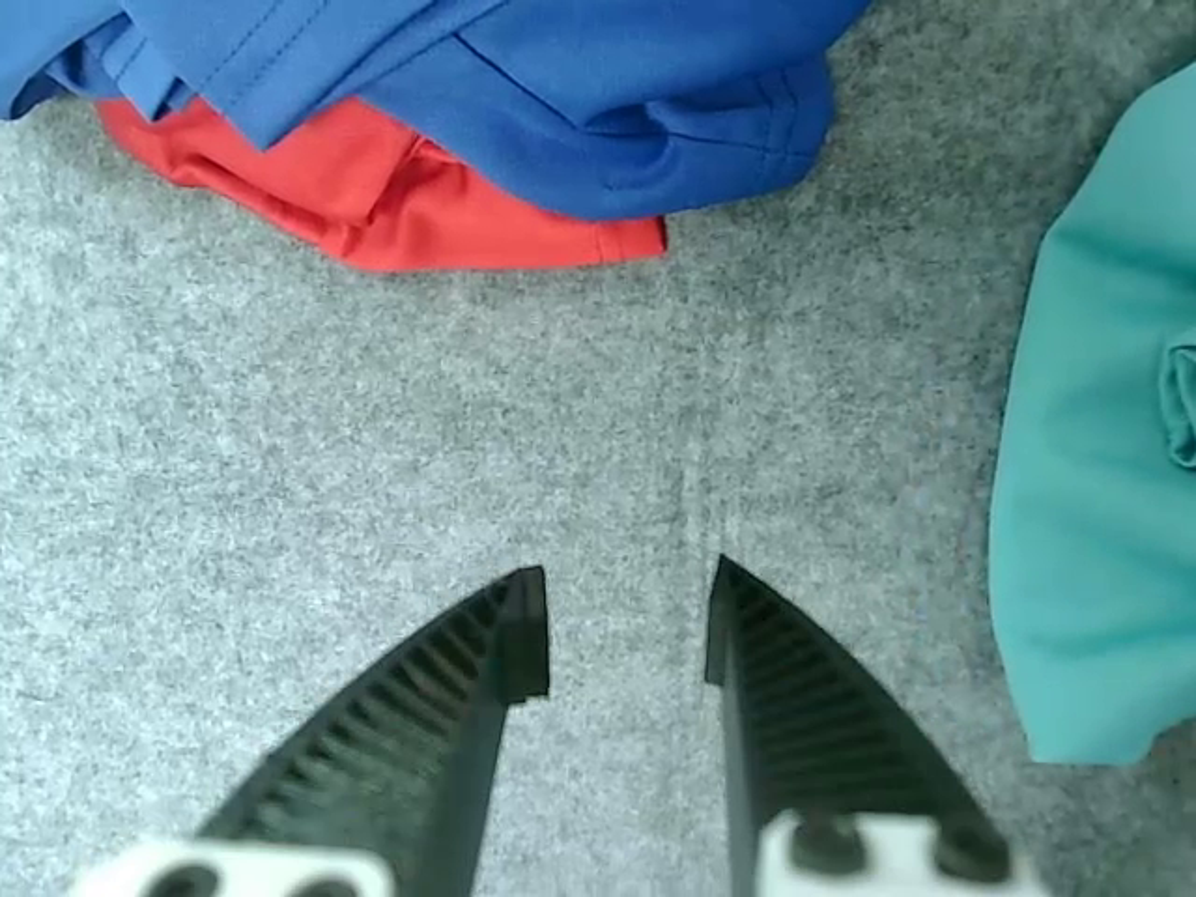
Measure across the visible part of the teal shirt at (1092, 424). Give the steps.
Real size ≈ 15.2 cm
Edge pixels: (1092, 169), (1092, 763)
Size in the image = 763 − 169 = 594 px
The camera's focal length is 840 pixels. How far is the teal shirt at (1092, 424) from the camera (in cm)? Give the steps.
Distance = focal length × real size / size in the image = 840 × 15.2 / 594 = 21.5 cm
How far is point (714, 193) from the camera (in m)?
0.214
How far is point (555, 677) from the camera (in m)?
0.254
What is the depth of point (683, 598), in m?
0.246
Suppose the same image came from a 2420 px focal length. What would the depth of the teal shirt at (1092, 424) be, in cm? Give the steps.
Distance = focal length × real size / size in the image = 2420 × 15.2 / 594 = 61.9 cm
